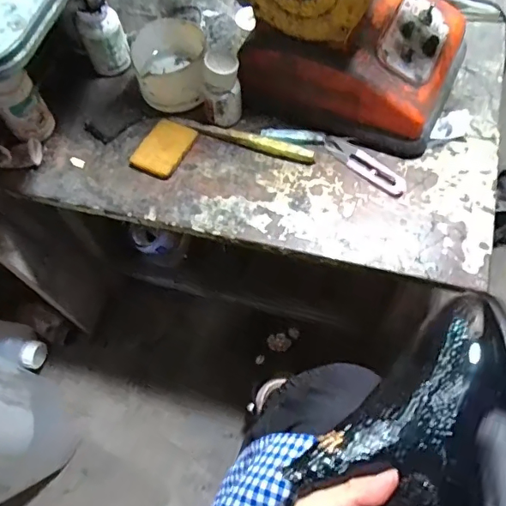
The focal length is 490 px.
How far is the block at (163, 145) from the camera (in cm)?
55.8
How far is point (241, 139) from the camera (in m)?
0.553
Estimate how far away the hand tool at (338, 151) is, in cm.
54.7
